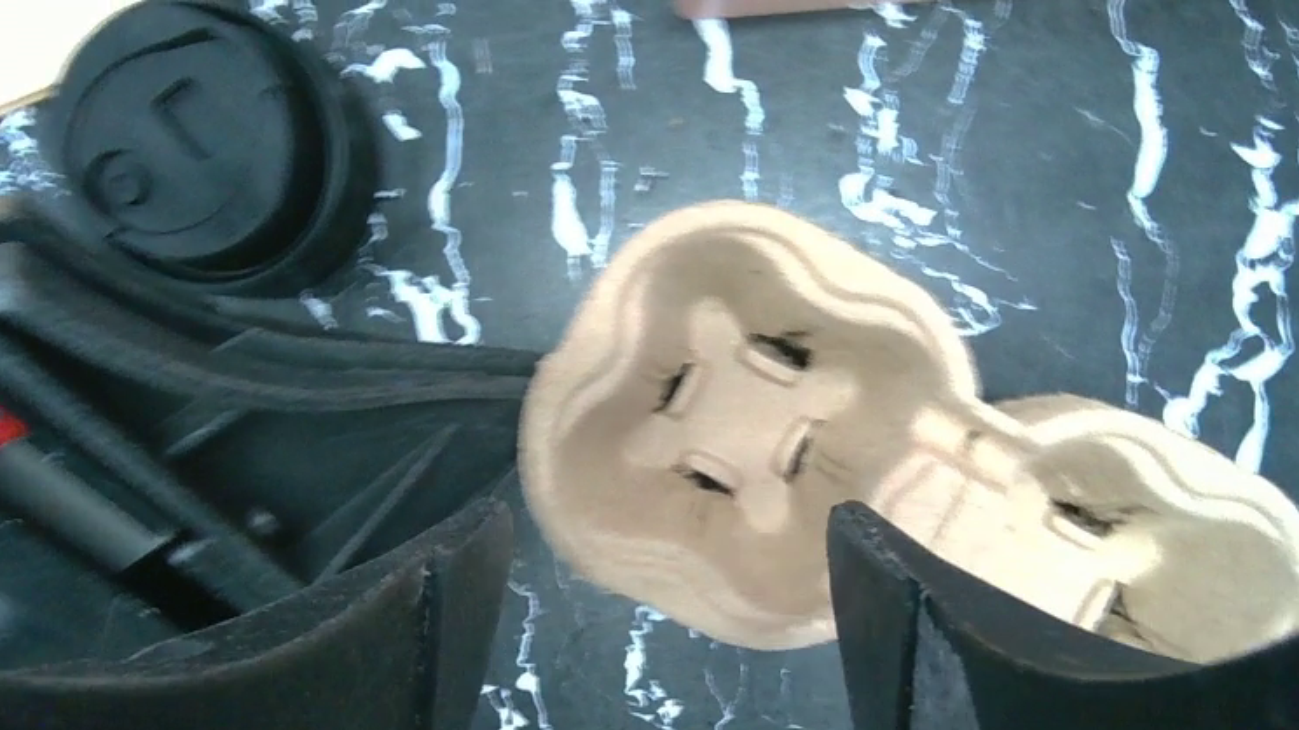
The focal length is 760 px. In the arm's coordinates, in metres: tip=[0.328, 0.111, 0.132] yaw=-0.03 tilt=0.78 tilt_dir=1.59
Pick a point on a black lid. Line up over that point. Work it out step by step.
Black lid: pixel (205, 131)
Spot straight below the gripper: (688, 458)
Error right in the image ≈ -0.140 m
Error up in the image ≈ 0.097 m
Image right, in the arm's axes = (cos(yaw), sin(yaw)) = (cos(-0.03), sin(-0.03)) = (1.000, -0.030)
Image up, in the arm's axes = (-sin(yaw), cos(yaw)) = (0.030, 1.000)
Move = error right × image right + error up × image up = -0.140 × (1.000, -0.030) + 0.097 × (0.030, 1.000) = (-0.137, 0.101) m
Target = tip + move = (0.328, 0.111) + (-0.137, 0.101) = (0.191, 0.212) m
Distance to move = √((-0.137)² + 0.101²) = 0.170 m
Lined up to begin with (within 0.02 m)? 0.170 ≥ 0.02, so no
